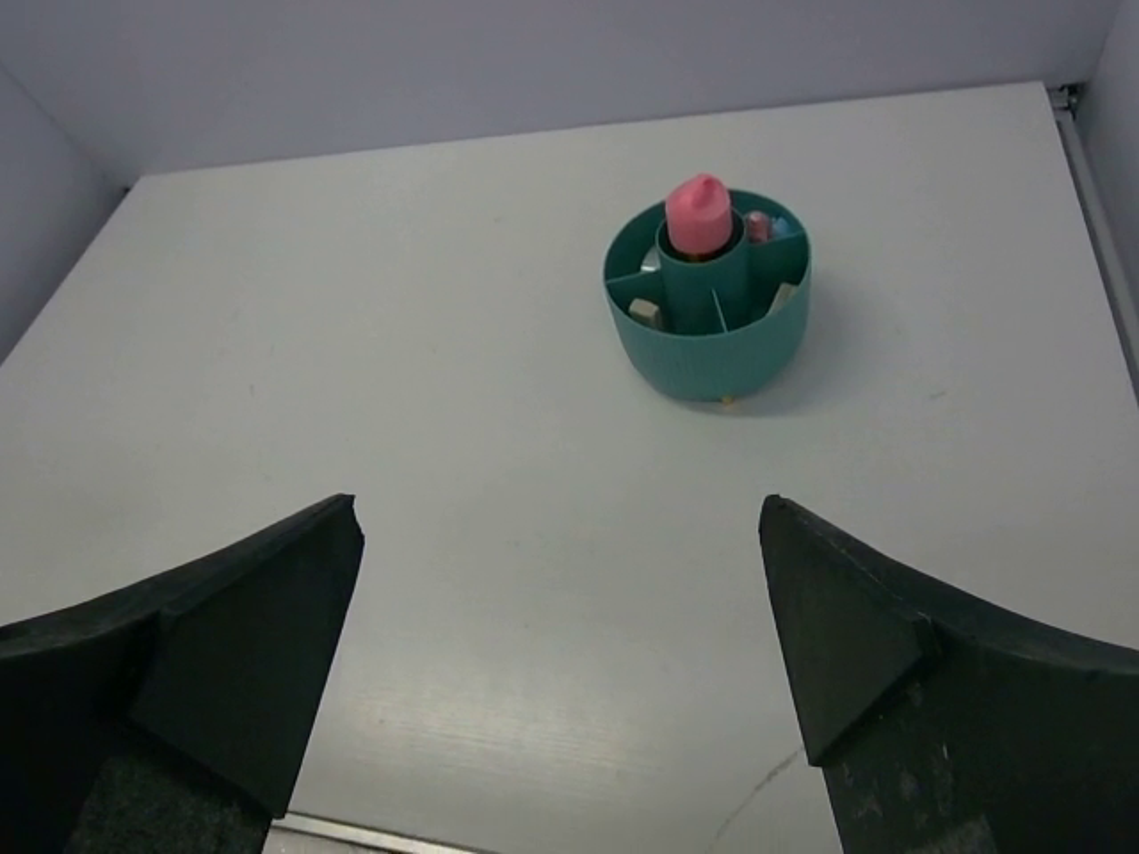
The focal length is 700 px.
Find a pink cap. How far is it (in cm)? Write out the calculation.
Position in the image: (698, 209)
Opposite edges: (698, 175), (698, 255)
Span in pixels = 255 − 175 = 80 px
Real span ≈ 5.0 cm
Distance = focal length × real span ÷ span in pixels = 700 × 5.0 ÷ 80 = 43.8 cm
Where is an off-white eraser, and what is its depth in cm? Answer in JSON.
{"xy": [646, 312], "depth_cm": 50.2}
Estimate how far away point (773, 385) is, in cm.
53.9
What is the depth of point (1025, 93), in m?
0.65
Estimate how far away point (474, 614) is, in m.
0.49
